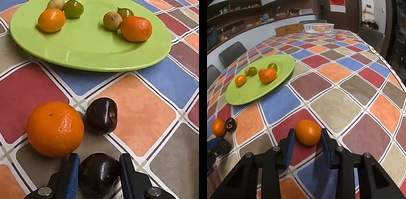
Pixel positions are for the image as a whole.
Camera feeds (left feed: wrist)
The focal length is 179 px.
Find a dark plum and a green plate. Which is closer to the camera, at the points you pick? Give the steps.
Dark plum: at (98, 173), depth ≈ 10.7 cm
Green plate: at (92, 46), depth ≈ 20.0 cm
Depths: 10.7 < 20.0
Answer: dark plum
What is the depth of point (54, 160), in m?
0.128
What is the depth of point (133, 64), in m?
0.172
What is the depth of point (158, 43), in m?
0.210
